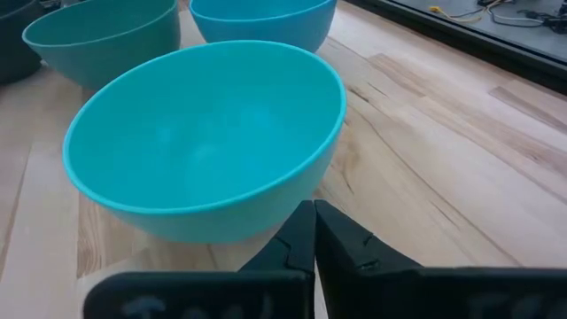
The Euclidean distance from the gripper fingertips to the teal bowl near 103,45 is 24.6 cm.
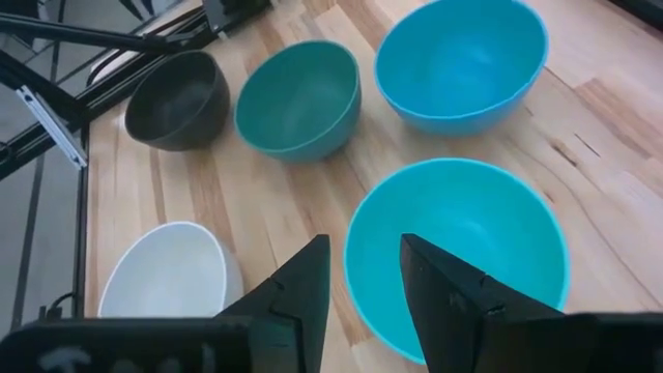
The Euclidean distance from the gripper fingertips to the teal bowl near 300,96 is 35.2 cm.
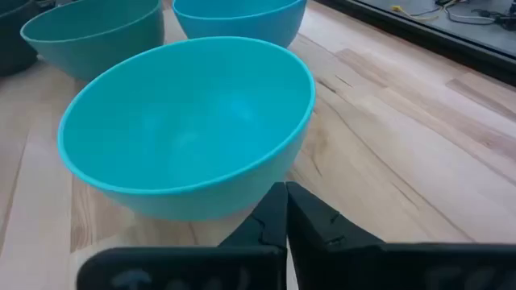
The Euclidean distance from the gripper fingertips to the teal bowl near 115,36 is 24.3 cm.
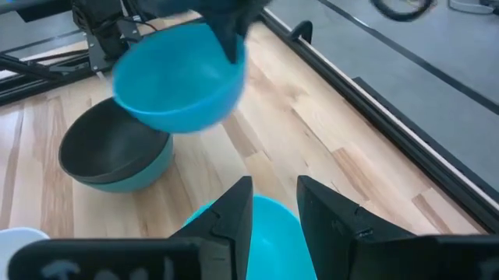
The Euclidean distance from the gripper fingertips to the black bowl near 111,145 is 36.0 cm.
